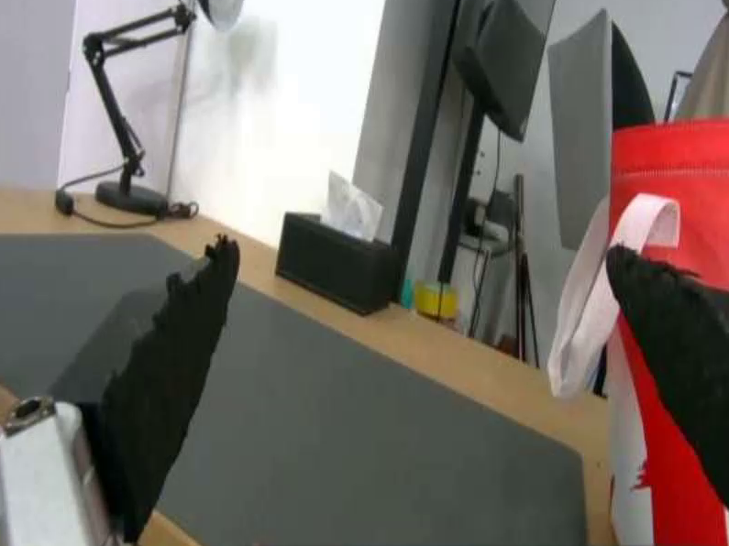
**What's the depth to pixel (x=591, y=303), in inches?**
11.3 in

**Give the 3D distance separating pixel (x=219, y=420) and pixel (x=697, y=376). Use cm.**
38.9 cm

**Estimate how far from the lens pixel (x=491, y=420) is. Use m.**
0.560 m

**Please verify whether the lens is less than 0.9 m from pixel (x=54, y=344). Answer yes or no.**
yes

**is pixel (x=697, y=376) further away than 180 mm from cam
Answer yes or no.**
no

